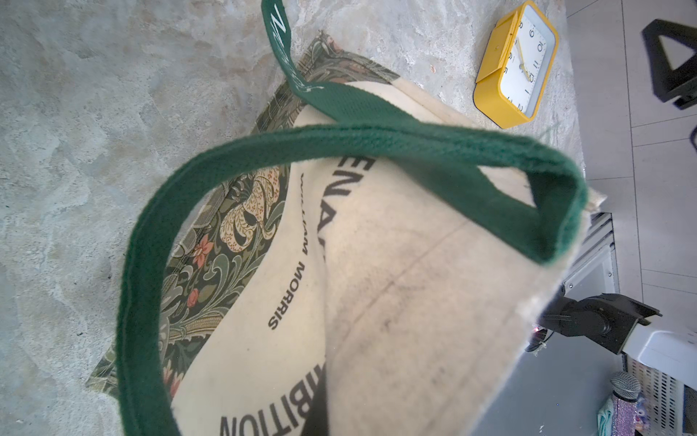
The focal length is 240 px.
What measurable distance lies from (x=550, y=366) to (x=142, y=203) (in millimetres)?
806

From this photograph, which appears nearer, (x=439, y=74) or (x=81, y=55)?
(x=81, y=55)

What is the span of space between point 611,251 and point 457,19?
670mm

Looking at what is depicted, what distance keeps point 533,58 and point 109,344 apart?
717mm

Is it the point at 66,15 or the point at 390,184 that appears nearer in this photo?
the point at 390,184

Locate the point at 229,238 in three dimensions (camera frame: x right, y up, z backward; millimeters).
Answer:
(-93, -13, -199)

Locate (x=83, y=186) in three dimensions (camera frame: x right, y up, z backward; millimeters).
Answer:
(-244, 31, -228)

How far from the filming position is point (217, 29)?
0.257m

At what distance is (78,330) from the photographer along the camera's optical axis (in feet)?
0.775

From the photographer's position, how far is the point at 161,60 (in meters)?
0.242

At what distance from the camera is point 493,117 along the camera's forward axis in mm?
429

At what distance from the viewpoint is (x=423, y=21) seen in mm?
349

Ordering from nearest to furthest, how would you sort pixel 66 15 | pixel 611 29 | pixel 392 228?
pixel 392 228, pixel 66 15, pixel 611 29

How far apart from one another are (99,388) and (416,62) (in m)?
0.526

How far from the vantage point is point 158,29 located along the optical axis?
0.782 feet

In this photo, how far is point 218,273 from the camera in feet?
0.630

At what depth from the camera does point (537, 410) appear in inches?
21.46

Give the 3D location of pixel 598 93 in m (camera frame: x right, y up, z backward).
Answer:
(0.571, 0.268, -0.544)

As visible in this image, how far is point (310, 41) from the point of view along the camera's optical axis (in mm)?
294

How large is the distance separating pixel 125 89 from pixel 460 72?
0.436m

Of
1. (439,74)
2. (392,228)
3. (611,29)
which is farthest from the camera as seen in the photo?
(611,29)

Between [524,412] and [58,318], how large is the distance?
788 mm

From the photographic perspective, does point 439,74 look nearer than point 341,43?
No
